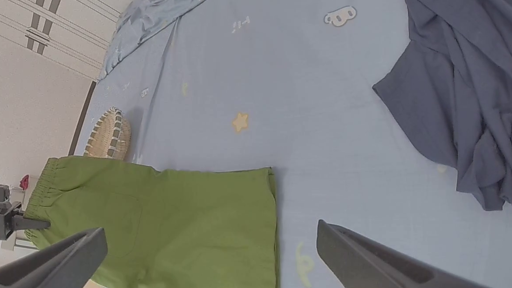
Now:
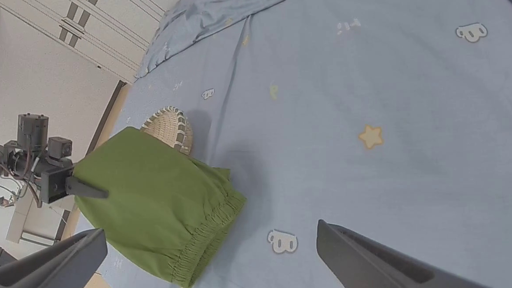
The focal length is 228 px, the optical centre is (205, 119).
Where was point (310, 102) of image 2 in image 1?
[205, 95]
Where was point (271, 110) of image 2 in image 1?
[181, 104]
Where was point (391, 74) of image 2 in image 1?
[262, 65]
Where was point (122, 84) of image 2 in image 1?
[94, 83]
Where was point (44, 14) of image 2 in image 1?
[9, 26]
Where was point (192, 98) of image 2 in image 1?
[134, 97]
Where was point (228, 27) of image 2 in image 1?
[163, 29]
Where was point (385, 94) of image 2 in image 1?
[256, 84]
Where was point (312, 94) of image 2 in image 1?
[207, 88]
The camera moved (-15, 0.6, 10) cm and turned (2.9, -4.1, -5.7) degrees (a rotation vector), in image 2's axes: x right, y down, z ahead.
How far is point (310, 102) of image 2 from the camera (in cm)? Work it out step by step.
Match in image 1: (205, 95)
Lens distortion: too large to triangulate
Depth ≈ 38.7 cm
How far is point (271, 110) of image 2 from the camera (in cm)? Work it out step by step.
Match in image 1: (181, 104)
Lens distortion: small
With the camera's turn undone = (181, 104) rotated by (-2.9, 4.1, 5.7) degrees = (198, 114)
Disparity in x = 198 - 271 = -73 px
Pixels from centre = 198 - 205 = -7 px
Depth = (focal length × move right - pixels from centre × move ahead) / disparity = (228 × (-15) - (-7) × 10) / (-73) = (-3420 - (-70)) / (-73) = -3350 / (-73) = 45.9 cm
